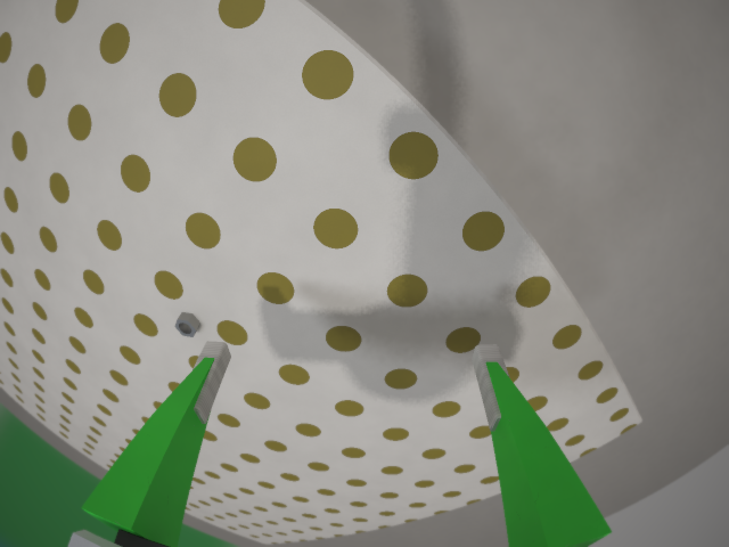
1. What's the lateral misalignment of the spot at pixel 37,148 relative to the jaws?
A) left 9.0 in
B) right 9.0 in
A
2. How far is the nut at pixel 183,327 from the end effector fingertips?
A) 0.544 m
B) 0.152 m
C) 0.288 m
B
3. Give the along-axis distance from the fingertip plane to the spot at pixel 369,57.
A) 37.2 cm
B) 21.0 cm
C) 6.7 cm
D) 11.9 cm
C
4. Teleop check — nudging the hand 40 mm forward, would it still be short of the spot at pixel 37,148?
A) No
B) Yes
B
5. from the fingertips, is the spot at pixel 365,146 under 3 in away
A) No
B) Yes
A
